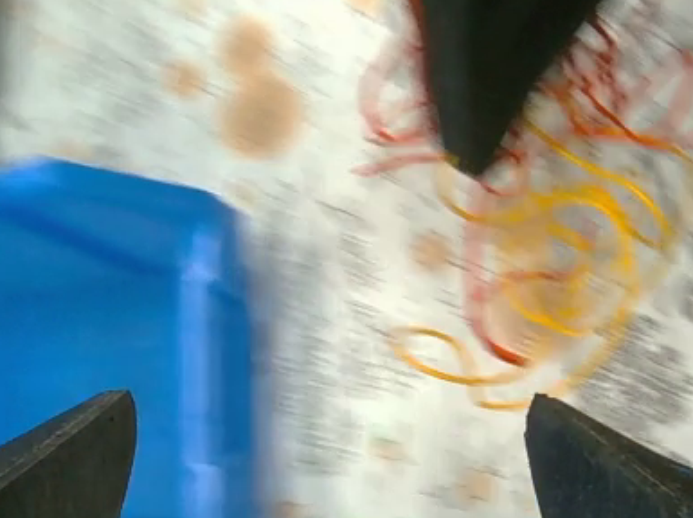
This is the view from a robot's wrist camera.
How far does the spot at 546,335 lie from the point of view of this shot? No need to be exact.
Answer:
294 millimetres.
How far does the spot at 216,80 lie from the point of view of this shot? No need to be exact.
Answer:
385 millimetres.
How far does the spot at 108,490 lie from the point of view of this shot? No need to be exact.
Answer:
129 millimetres.
How far does the spot at 571,65 lie from the point of view of this shot? No need to be exact.
Answer:
322 millimetres.
How far does the spot at 171,218 lie from the point of view of this shot? No need to be exact.
Answer:
296 millimetres.
How far does the spot at 481,375 lie from the point of view of this shot? No need to be exact.
Answer:
299 millimetres.
Tell me how far into the scene the spot at 24,236 sits, measured from the camera. No need to be exact.
Answer:
304 millimetres.
